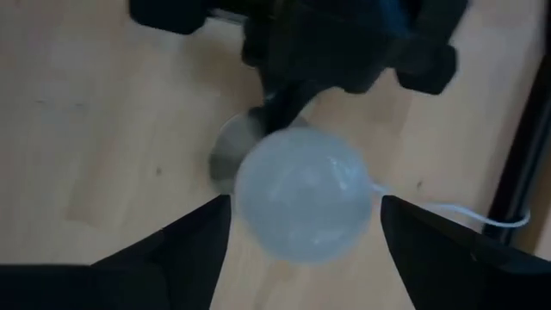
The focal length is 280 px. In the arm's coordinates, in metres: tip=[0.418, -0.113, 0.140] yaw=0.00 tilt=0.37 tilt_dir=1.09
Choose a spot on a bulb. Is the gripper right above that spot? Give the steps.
Bulb: at (303, 181)
Spot straight below the gripper: (296, 198)
Gap right in the image: about 0.003 m
Gap up in the image: about 0.007 m
Image right, in the arm's axes = (cos(yaw), sin(yaw)) = (cos(0.00), sin(0.00)) = (1.000, 0.000)
Image up, in the arm's axes = (-sin(yaw), cos(yaw)) = (0.000, 1.000)
Move = gap right * image right + gap up * image up = 0.003 * (1.000, 0.000) + 0.007 * (0.000, 1.000) = (0.003, 0.007) m
Target = tip + move = (0.418, -0.113) + (0.003, 0.007) = (0.421, -0.106) m
Length of the move = sqrt(0.003^2 + 0.007^2) = 0.008 m
Lined up (within 0.02 m)? 0.008 < 0.02, so yes
